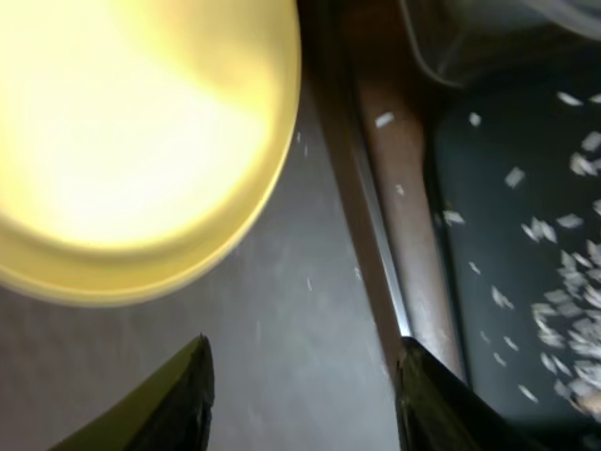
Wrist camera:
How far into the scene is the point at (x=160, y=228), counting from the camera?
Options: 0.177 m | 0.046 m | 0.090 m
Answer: 0.177 m
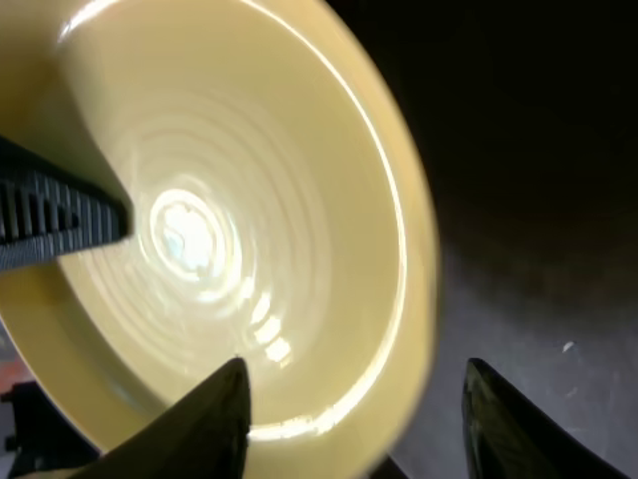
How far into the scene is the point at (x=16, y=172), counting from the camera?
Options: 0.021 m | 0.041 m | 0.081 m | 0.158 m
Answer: 0.158 m
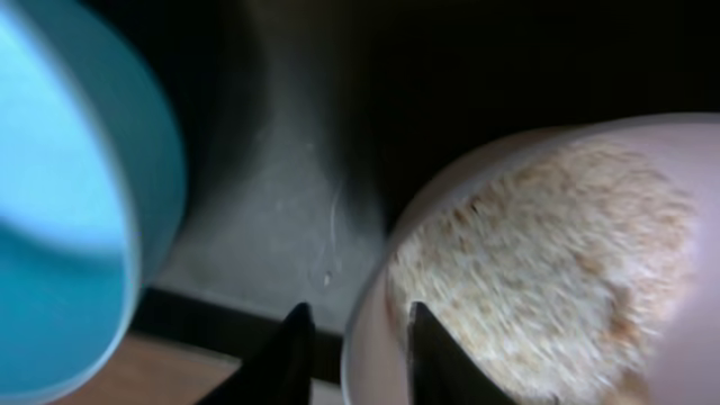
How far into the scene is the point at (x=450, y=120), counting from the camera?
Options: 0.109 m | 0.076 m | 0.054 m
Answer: 0.109 m
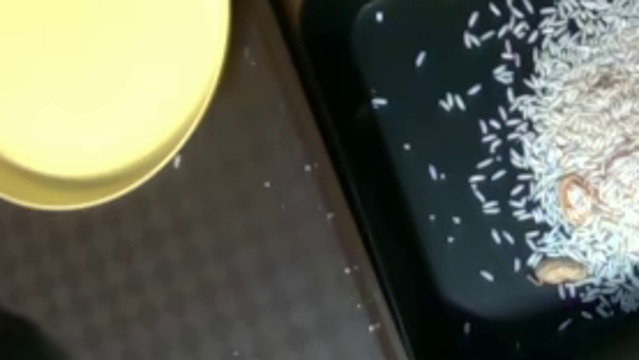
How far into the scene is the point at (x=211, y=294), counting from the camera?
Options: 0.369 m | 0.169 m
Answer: 0.369 m
